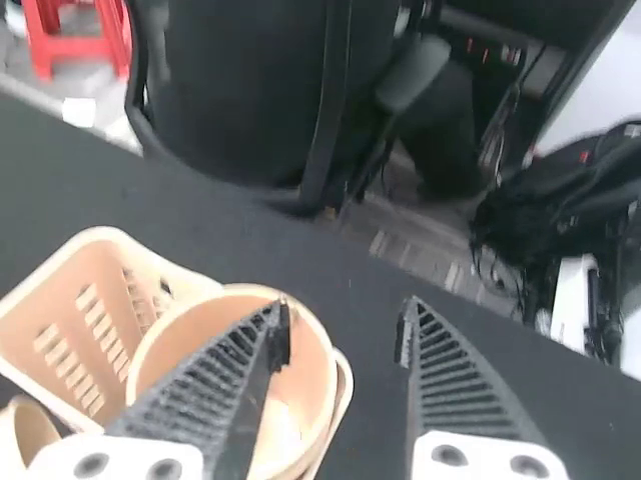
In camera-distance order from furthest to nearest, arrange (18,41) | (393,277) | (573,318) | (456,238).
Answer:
(18,41) → (456,238) → (573,318) → (393,277)

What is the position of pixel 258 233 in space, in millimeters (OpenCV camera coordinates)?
(-50, 0, 408)

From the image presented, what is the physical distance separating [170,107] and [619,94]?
0.995m

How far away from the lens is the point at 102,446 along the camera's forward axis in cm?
7.5

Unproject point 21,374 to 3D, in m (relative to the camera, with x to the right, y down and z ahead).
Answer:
(-0.110, 0.053, 0.171)

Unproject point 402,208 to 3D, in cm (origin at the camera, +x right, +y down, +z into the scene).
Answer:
(24.4, -7.0, 127.3)

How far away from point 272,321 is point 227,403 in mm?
32

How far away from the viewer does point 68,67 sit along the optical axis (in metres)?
1.514

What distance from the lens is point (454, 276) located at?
3.809 feet

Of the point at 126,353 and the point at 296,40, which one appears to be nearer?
the point at 126,353

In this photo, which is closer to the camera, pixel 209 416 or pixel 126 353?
pixel 209 416

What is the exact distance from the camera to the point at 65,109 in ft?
4.613

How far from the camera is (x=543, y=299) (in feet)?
3.313

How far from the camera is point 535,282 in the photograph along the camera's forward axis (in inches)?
42.20

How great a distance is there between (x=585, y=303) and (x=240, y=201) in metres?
0.783

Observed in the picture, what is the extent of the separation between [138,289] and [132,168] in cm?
21.9

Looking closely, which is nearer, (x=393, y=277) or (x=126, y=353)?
(x=126, y=353)

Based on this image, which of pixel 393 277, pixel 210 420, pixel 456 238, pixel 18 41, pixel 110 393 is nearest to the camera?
pixel 210 420

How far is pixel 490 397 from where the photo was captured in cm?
9.0

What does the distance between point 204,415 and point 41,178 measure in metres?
0.401

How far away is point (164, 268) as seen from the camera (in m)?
0.220

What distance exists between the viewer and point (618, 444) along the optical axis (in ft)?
1.119

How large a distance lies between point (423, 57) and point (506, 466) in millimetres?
683
